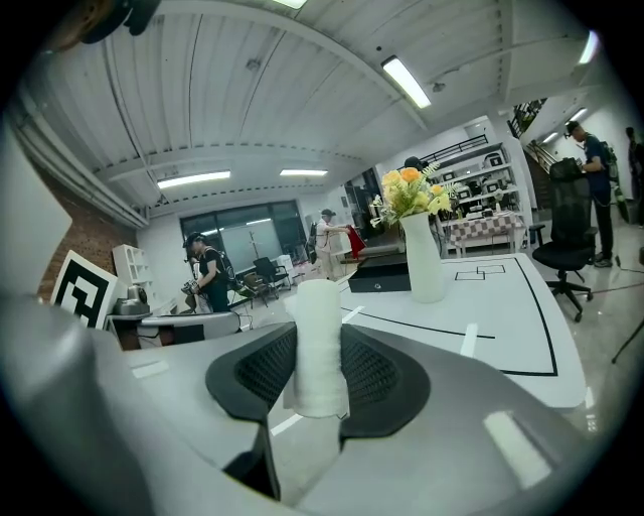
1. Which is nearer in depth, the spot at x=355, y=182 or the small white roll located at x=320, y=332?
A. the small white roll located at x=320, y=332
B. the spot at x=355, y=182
A
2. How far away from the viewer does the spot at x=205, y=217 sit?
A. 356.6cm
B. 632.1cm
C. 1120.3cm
A
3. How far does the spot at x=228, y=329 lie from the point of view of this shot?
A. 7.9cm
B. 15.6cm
B
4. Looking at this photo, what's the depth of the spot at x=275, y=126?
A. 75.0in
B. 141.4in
A
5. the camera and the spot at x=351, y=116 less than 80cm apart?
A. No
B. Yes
A
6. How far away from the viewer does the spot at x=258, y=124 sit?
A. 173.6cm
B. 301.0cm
A
